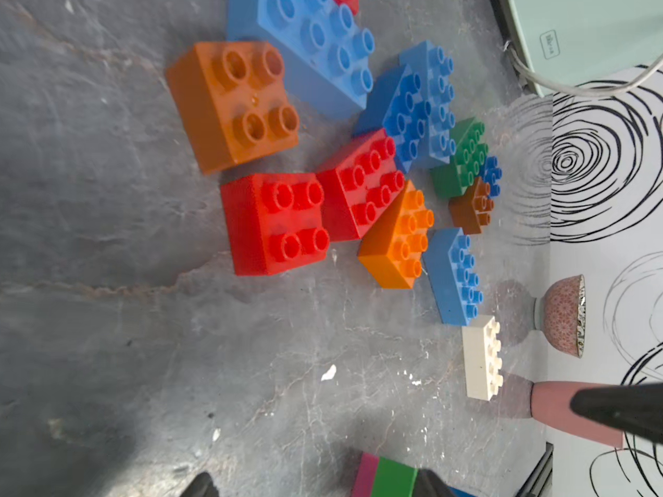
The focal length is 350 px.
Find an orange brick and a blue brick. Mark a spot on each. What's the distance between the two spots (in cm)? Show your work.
Orange brick: pixel (239, 114), depth ≈ 10.8 cm
Blue brick: pixel (447, 260), depth ≈ 24.1 cm
Difference across the image ≈ 12.0 cm
Depth difference = 24.1 − 10.8 = 13.3 cm
Total distance = √(difference across the image² + depth difference²) = √(12.0² + 13.3²) = 17.9 cm
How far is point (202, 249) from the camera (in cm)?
12.0
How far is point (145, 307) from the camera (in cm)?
10.6
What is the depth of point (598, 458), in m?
0.622
